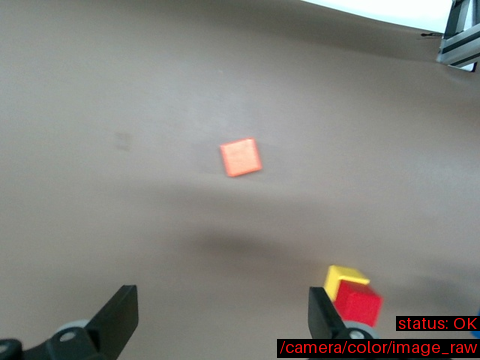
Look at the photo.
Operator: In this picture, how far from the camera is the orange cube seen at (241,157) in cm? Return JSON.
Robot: {"value_cm": 43.9}
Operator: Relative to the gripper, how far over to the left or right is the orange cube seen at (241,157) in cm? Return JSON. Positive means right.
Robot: {"right_cm": 0.9}
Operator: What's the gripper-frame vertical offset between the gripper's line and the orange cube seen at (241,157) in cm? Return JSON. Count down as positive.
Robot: {"down_cm": -7.6}
